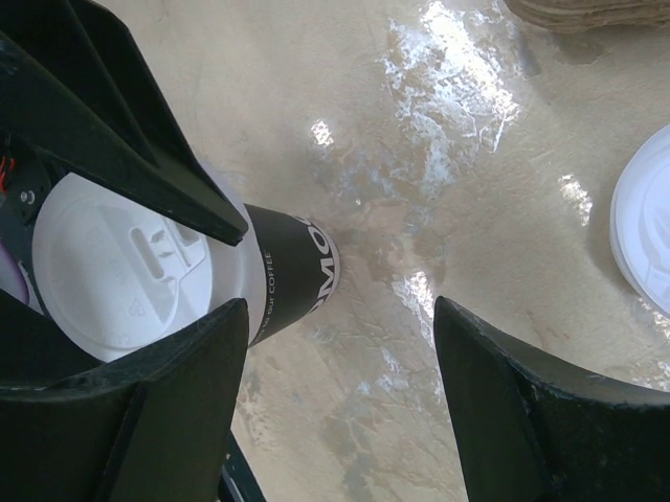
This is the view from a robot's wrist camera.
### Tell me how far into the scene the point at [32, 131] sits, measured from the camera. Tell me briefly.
8.7 centimeters or so.

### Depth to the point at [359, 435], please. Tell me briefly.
Roughly 27.2 centimeters from the viewpoint.

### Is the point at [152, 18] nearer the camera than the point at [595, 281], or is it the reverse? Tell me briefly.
Pretty sure it's the point at [595, 281].

